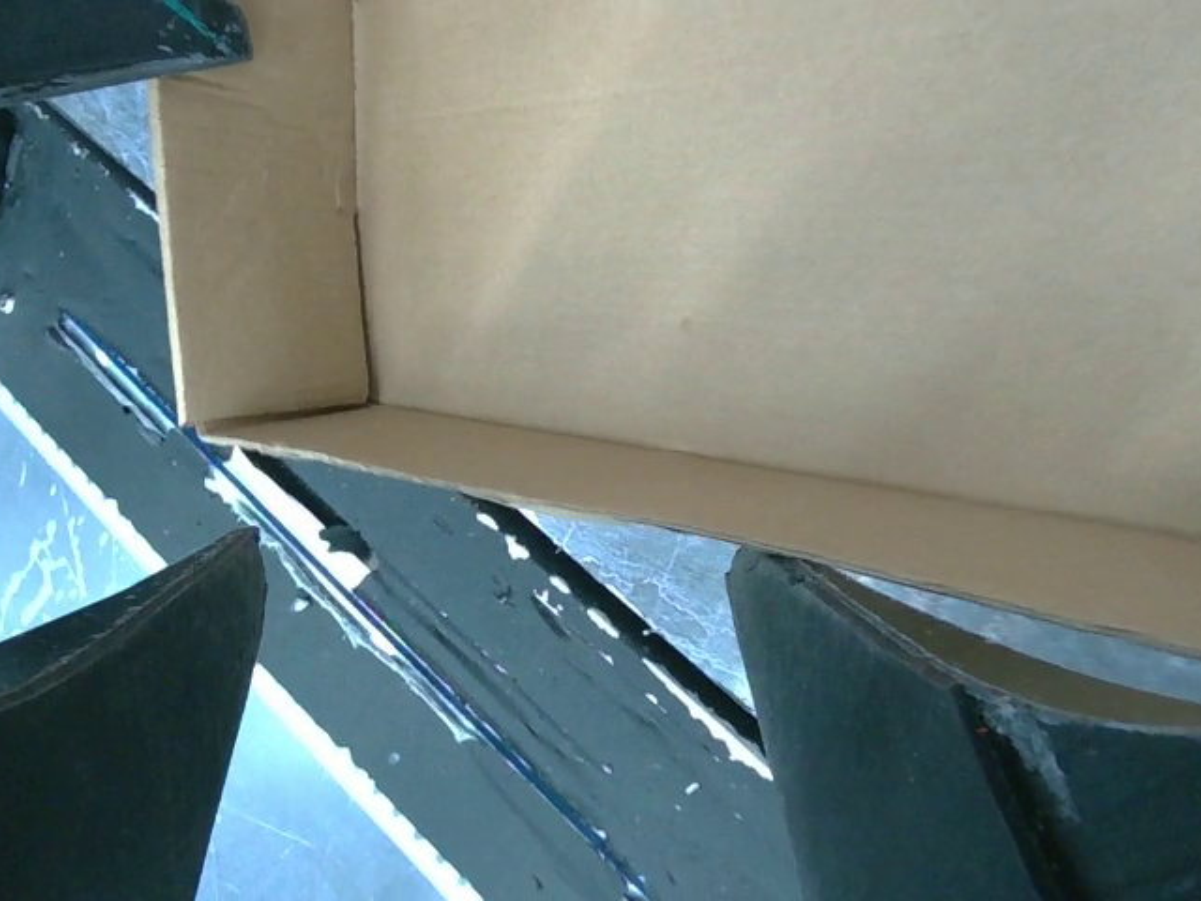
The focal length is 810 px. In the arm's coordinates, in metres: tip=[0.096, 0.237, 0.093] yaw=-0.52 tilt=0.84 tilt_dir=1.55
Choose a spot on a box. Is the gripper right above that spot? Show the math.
Box: at (809, 280)
Going straight down, the gripper lands at: (569, 505)
Offset right in the image: about 0.043 m
Offset up in the image: about 0.049 m
Image right, in the arm's axes = (cos(yaw), sin(yaw)) = (cos(-0.52), sin(-0.52)) = (0.868, -0.497)
Image up, in the arm's axes = (-sin(yaw), cos(yaw)) = (0.497, 0.868)
Move = offset right * image right + offset up * image up = 0.043 * (0.868, -0.497) + 0.049 * (0.497, 0.868) = (0.062, 0.021) m
Target = tip + move = (0.096, 0.237) + (0.062, 0.021) = (0.158, 0.258) m
Length of the move = sqrt(0.062^2 + 0.021^2) = 0.065 m
Lined up (within 0.02 m)? 0.065 >= 0.02, so no
